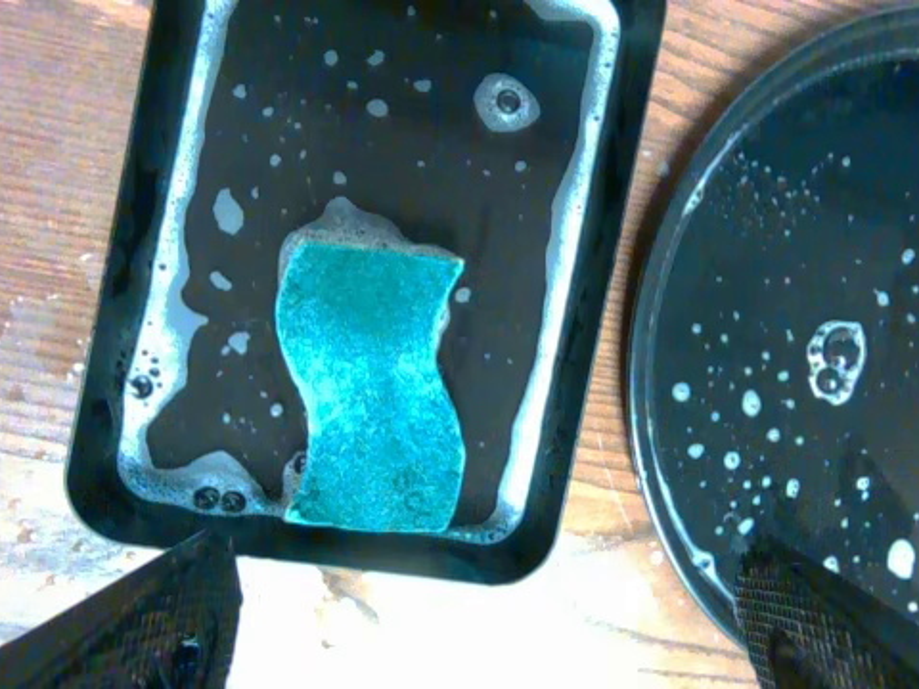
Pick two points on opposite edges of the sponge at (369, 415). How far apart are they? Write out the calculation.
Physical span: about 13.2 cm
Edges: (368, 215), (371, 530)
Span in pixels = sqrt((371 - 368)^2 + (530 - 215)^2) = 315 px
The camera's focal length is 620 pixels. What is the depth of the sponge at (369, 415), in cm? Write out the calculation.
Distance = focal length * physical span / span in pixels = 620 * 13.2 / 315 = 26.0 cm
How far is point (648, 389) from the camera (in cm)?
29.3
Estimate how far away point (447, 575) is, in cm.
25.5
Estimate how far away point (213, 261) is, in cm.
25.2
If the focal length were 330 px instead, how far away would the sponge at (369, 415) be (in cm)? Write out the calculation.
Distance = focal length * physical span / span in pixels = 330 * 13.2 / 315 = 13.8 cm
